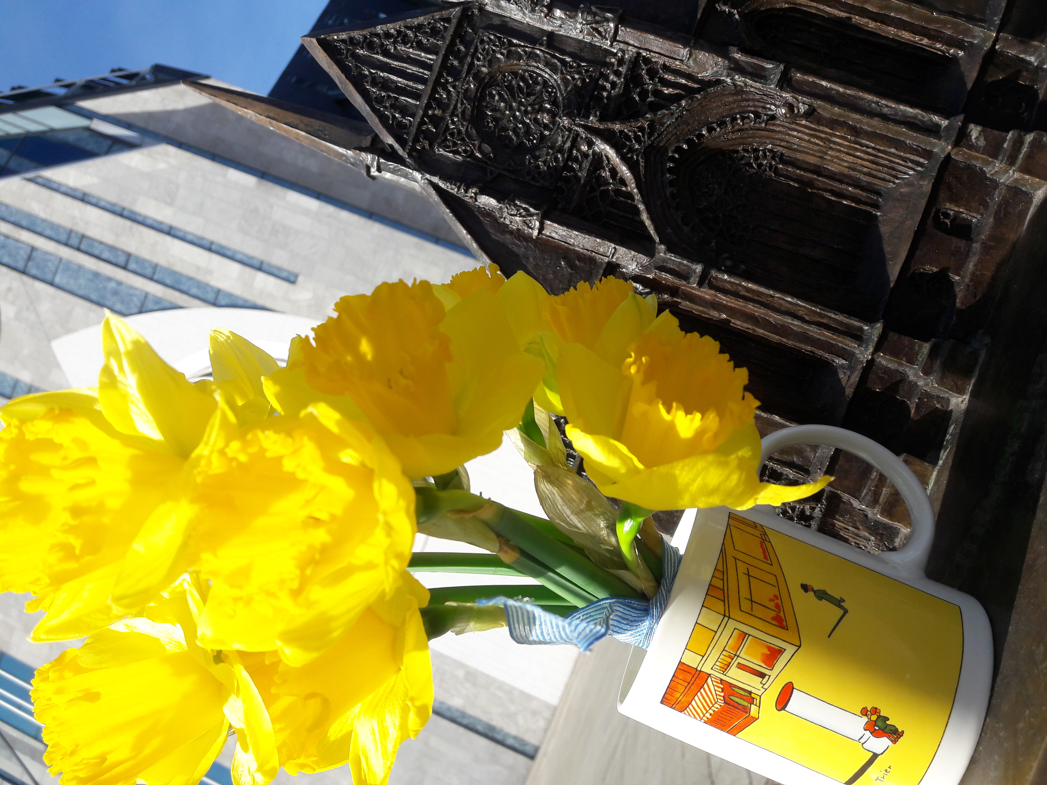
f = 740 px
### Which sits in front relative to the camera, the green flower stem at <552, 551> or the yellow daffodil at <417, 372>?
The yellow daffodil

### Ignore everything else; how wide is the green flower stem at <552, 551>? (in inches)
Around 0.3 in

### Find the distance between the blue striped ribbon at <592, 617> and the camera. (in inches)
Around 9.3 in

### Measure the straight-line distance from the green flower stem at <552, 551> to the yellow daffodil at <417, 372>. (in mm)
Around 84 mm

